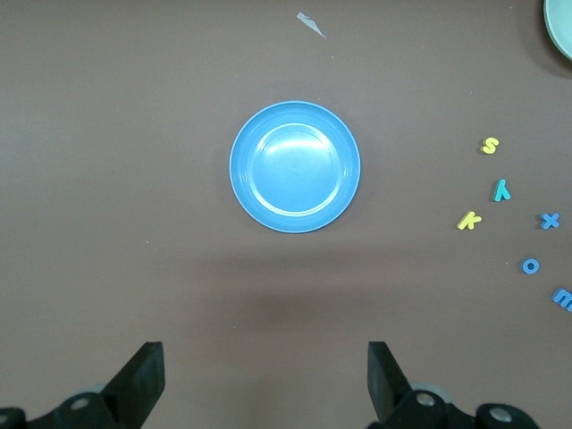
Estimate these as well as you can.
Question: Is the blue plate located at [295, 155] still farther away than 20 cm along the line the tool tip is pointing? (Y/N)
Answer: Y

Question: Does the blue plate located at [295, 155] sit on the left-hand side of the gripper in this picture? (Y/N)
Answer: N

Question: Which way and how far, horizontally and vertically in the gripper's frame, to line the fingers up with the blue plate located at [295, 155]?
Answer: 2.0 cm to the right; 12.5 cm up

